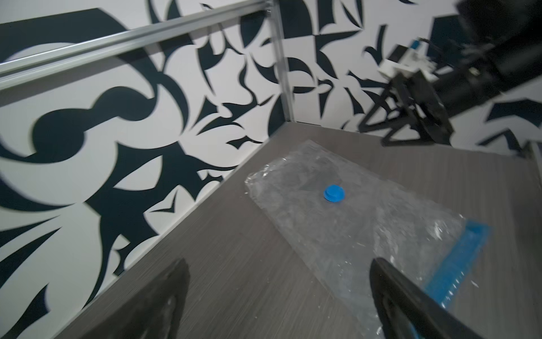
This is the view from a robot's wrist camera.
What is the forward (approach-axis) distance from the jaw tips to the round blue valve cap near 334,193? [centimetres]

about 34.2 cm

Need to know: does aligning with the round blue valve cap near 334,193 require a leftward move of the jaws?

nope

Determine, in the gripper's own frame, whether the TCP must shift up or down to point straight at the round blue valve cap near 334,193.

down

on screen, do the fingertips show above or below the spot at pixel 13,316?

above

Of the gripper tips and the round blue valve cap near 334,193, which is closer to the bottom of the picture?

the gripper tips

